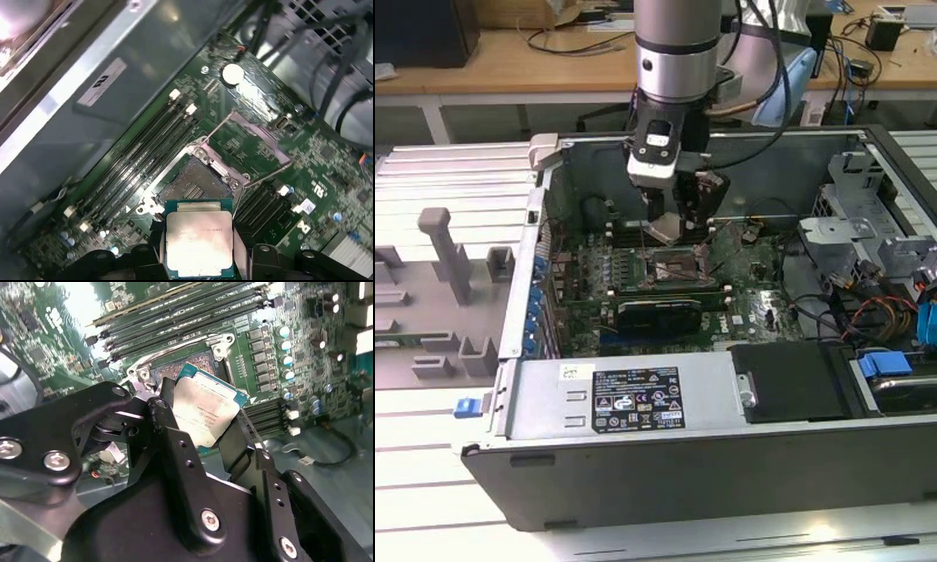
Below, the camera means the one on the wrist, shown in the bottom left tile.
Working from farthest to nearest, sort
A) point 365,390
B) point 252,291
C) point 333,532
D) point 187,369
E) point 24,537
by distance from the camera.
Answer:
point 365,390 → point 252,291 → point 187,369 → point 333,532 → point 24,537

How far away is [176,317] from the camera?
193 mm

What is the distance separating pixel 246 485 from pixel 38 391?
0.203 m

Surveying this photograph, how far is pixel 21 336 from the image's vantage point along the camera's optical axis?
0.662 ft

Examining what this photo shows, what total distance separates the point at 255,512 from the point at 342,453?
172 mm

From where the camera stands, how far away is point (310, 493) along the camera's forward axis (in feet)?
0.350

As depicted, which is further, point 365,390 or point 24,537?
point 365,390

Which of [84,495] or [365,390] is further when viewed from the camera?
[84,495]

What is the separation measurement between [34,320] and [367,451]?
1.017 feet

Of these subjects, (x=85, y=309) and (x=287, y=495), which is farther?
(x=85, y=309)

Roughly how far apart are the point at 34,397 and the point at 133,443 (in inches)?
7.71

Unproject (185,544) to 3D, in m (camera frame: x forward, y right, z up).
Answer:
(0.061, 0.000, -0.033)

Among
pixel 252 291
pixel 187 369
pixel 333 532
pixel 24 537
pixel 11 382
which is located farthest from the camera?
pixel 11 382

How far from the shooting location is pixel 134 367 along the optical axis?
21.5cm

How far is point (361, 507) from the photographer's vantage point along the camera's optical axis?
6.58 inches

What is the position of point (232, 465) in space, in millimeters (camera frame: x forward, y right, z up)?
(136, 27, -26)

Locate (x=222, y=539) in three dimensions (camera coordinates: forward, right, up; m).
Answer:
(0.061, 0.010, -0.031)

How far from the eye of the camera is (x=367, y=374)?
21.0cm

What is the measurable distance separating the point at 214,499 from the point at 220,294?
17.1cm

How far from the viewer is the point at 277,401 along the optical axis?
23.1 centimetres

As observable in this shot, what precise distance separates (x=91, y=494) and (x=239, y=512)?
0.819 feet

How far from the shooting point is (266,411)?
239 mm

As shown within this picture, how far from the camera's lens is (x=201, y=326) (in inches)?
7.77
